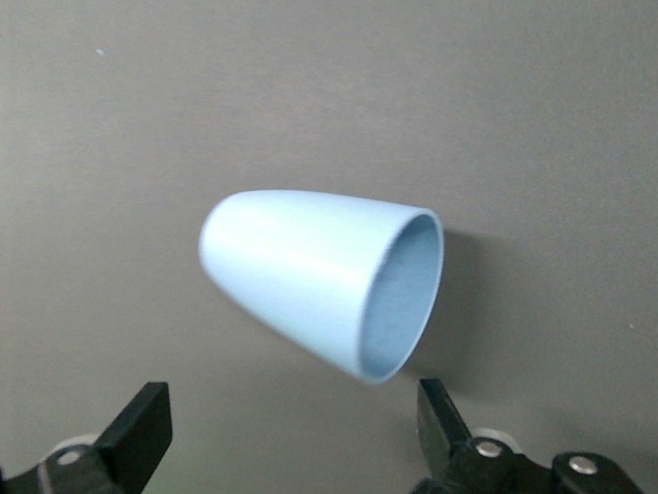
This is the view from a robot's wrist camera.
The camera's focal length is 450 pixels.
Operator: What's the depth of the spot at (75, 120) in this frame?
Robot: Roughly 36.4 centimeters
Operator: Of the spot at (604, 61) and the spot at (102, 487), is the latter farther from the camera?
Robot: No
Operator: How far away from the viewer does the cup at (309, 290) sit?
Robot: Roughly 17.6 centimeters
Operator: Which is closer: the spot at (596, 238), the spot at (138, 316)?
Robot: The spot at (596, 238)
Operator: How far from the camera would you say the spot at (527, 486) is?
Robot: Roughly 10.2 centimeters
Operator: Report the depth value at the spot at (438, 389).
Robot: Roughly 14.1 centimeters
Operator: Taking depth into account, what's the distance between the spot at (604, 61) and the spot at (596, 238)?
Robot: Roughly 7.5 centimeters
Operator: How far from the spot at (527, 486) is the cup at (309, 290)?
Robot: Roughly 9.9 centimeters
